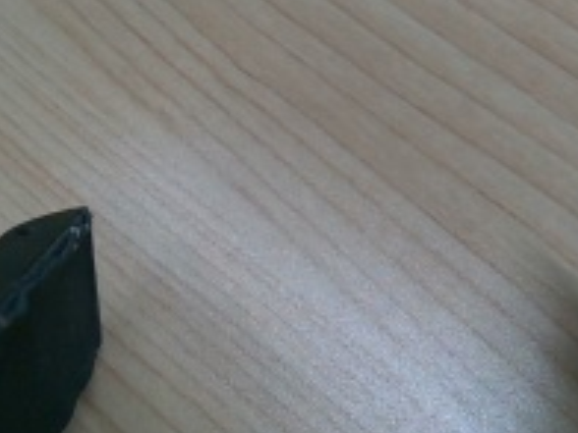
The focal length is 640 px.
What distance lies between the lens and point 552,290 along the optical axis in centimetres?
10.7

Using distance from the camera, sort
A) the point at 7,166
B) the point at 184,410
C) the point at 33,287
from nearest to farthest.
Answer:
the point at 33,287, the point at 184,410, the point at 7,166

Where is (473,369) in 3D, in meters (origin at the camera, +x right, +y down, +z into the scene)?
(0.029, 0.024, 0.101)

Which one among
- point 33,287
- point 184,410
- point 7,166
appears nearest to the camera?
point 33,287

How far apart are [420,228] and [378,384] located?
0.03 m

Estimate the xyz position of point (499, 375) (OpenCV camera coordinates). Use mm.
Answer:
(33, 25, 100)

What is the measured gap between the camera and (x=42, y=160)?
0.12 metres

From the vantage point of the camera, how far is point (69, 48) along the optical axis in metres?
0.13

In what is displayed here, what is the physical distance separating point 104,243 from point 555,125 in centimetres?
8.6

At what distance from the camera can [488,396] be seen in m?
0.10

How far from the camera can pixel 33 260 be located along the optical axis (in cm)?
7.3

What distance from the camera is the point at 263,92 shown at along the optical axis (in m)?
0.13

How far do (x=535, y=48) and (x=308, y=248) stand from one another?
0.07m

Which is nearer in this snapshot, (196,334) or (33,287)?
(33,287)

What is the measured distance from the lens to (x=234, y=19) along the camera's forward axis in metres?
0.14

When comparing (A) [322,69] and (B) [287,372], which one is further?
(A) [322,69]

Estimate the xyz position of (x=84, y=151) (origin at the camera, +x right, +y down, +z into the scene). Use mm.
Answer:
(-38, -12, 120)

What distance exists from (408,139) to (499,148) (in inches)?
0.67

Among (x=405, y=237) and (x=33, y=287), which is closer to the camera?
(x=33, y=287)

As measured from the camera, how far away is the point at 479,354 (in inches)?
4.01

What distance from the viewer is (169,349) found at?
0.10 metres

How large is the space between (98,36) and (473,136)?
0.08 m
